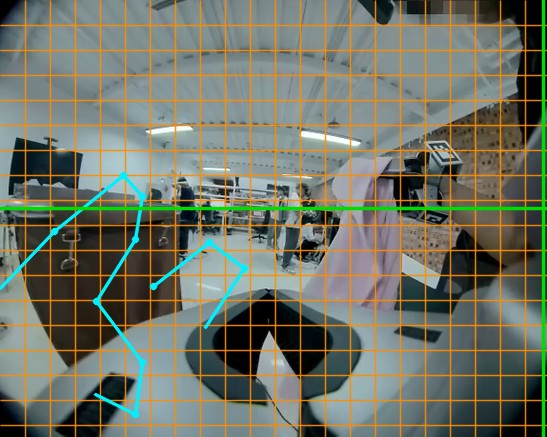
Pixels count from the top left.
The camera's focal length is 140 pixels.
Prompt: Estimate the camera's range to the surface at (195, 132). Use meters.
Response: about 2.79 m

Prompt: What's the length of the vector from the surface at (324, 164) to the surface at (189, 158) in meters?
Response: about 4.97 m

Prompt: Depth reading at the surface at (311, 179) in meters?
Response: about 5.33 m

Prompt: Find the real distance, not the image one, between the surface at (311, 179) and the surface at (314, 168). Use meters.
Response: about 0.44 m

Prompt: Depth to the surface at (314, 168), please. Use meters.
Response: about 5.03 m

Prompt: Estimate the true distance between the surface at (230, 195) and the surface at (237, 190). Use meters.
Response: about 0.30 m

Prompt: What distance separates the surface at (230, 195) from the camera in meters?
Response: about 4.98 m

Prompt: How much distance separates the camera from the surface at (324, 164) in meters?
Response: about 4.49 m

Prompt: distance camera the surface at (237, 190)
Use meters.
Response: about 5.03 m

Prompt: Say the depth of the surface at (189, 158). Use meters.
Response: about 4.76 m

